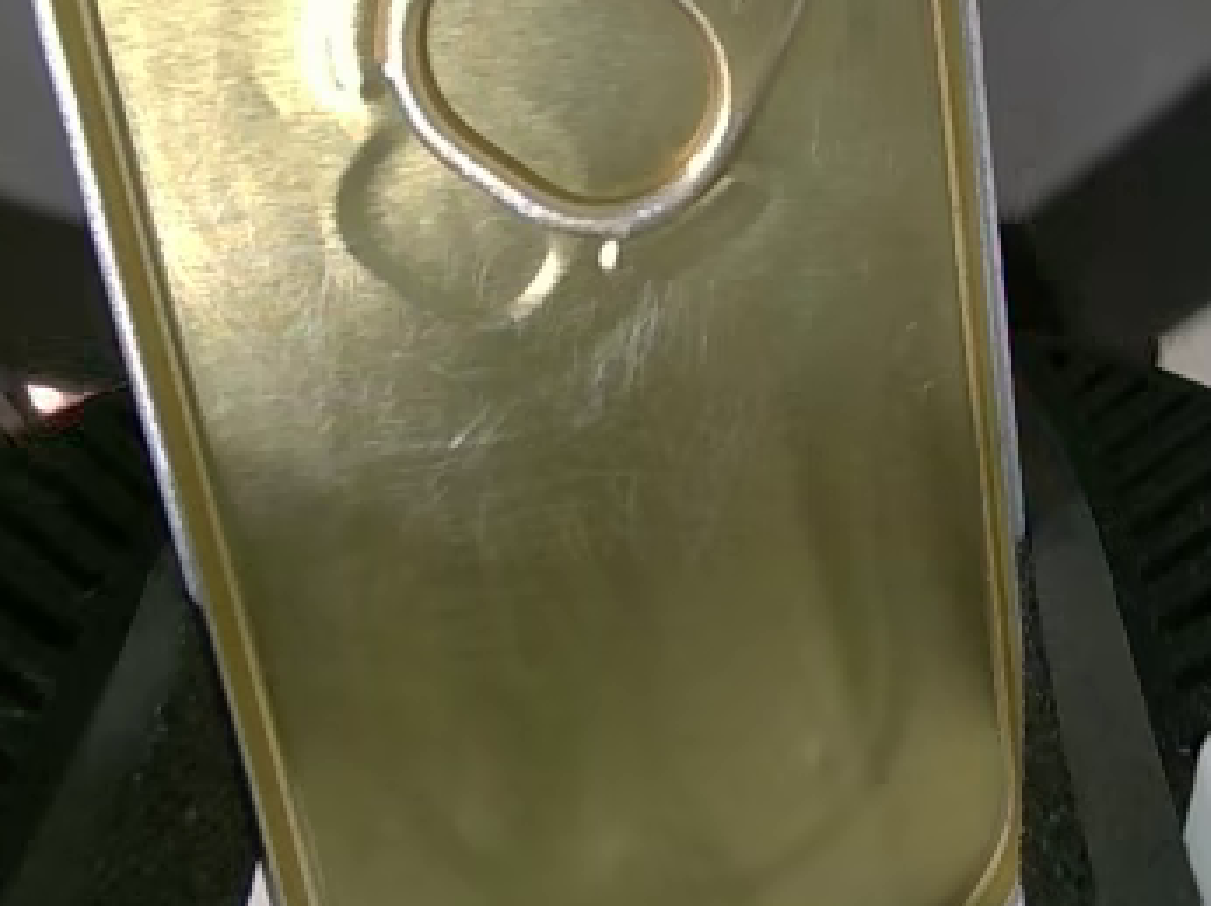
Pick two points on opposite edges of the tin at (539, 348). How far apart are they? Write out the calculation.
Actual size ≈ 5.4 cm
Edge pixels: (149, 420), (996, 266)
Size in the image = √((996 - 149)² + (420 - 266)²) = 861 px
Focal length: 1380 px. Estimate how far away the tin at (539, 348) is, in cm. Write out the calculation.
Distance from the camera = focal length · actual size / size in the image = 1380 · 5.4 / 861 = 8.7 cm
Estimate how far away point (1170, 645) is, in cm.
7.9
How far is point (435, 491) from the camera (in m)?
0.087
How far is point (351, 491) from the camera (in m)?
0.086
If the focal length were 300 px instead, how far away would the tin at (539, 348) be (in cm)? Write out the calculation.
Distance from the camera = focal length · actual size / size in the image = 300 · 5.4 / 861 = 1.9 cm
